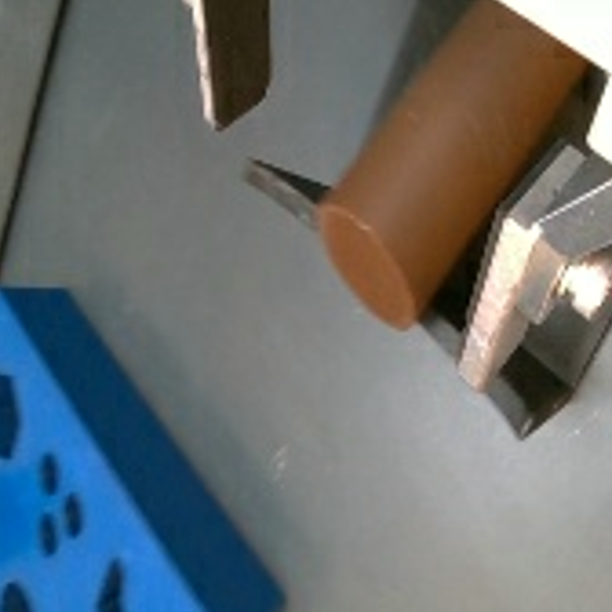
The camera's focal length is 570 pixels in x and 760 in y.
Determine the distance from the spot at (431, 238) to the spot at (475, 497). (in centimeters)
Approximately 11.2 centimeters
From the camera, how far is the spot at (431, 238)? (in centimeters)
Approximately 16.6 centimeters
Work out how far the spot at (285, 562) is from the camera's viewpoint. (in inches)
Approximately 11.5 inches
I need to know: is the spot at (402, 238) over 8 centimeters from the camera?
Yes
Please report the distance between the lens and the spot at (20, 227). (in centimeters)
Approximately 43.1 centimeters
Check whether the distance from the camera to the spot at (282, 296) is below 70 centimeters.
Yes
